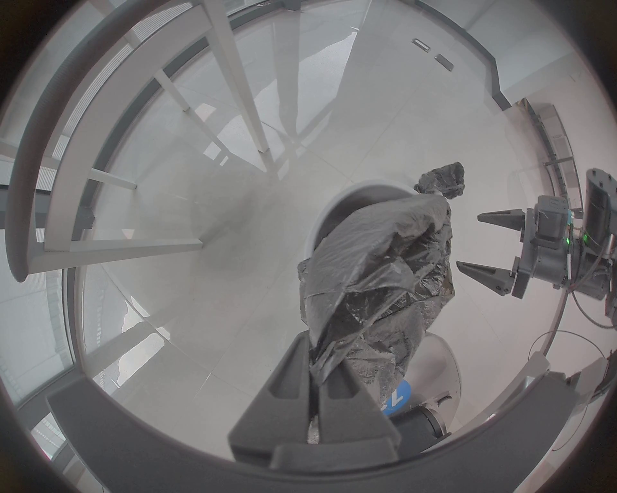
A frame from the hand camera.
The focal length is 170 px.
Which object, the point at (281, 136) or the point at (325, 216), has more distance to the camera? Format: JSON
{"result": "point at (281, 136)"}
is the point at (189, 348) further away than 80 cm from cam
Format: JSON
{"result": false}
How far does the camera sit from the point at (174, 158)? [cm] Format: JSON
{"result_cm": 40.0}
How far does the camera sit from the point at (201, 255)? [cm] Format: JSON
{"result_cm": 42.6}
In this picture, how far from the camera is the point at (194, 314)? [cm] Format: JSON
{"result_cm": 43.5}
From this vantage point, how far off is the point at (161, 181)? [cm] Format: JSON
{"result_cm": 40.1}
